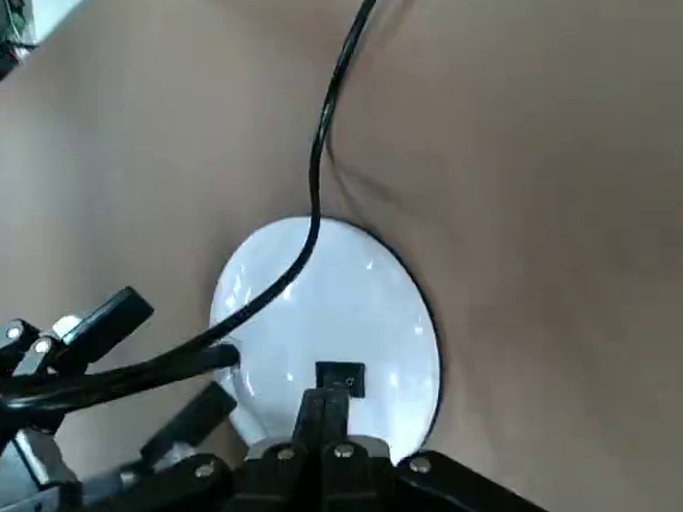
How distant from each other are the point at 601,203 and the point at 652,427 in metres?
0.083

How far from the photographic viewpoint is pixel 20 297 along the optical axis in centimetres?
43.5

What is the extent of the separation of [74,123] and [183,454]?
28.3 centimetres

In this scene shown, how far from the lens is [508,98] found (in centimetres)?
18.5

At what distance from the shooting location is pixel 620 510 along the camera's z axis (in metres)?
0.169

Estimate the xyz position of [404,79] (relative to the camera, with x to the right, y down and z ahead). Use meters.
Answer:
(0.029, -0.081, 0.210)

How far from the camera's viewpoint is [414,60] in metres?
0.207

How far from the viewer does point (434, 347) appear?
7.87 inches

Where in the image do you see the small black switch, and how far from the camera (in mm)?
[338,378], 221 mm

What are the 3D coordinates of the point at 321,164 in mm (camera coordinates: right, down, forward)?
(-10, -47, 238)

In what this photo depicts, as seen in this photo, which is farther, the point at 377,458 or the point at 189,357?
the point at 189,357

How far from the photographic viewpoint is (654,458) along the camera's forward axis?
6.39 inches

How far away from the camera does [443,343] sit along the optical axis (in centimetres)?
20.5

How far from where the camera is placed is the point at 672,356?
15.8 centimetres

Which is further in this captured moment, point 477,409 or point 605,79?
point 477,409

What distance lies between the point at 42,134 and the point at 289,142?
10.95 inches

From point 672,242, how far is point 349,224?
132 millimetres

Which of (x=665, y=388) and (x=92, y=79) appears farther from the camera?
(x=92, y=79)
